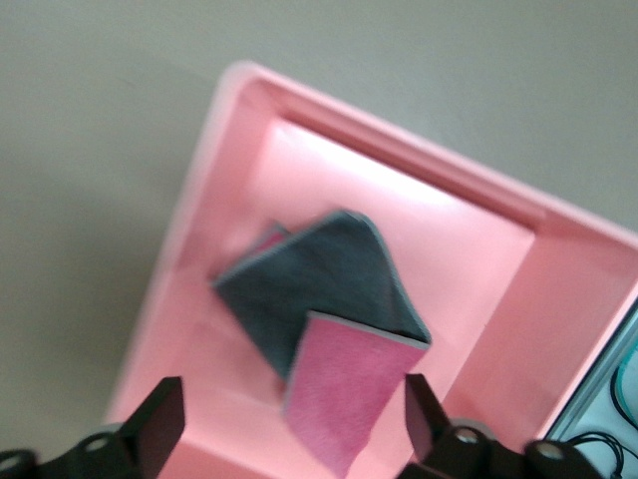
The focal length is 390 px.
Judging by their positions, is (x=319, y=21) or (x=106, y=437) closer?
(x=106, y=437)

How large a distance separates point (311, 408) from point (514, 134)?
260 mm

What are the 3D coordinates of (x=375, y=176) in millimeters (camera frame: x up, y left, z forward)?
(50, -42, 300)

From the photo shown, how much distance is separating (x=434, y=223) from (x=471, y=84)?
10.6cm

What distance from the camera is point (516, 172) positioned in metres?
0.295

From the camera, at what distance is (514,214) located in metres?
0.296

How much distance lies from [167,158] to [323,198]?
12.7 cm

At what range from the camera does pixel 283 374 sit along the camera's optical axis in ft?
1.026

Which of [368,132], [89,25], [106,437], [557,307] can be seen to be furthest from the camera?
[89,25]

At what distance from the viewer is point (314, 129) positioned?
0.965 feet

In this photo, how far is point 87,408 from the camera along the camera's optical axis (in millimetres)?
354

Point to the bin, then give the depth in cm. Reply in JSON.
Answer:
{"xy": [224, 231], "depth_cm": 30.4}

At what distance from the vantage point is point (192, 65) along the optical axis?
0.948ft

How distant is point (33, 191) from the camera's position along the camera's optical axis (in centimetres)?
31.5

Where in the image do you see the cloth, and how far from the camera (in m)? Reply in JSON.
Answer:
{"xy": [329, 329], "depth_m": 0.302}

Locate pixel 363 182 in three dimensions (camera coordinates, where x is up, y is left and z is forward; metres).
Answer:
(0.046, -0.033, 0.301)

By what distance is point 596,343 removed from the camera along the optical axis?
231mm

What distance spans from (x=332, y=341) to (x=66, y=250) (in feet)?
0.776
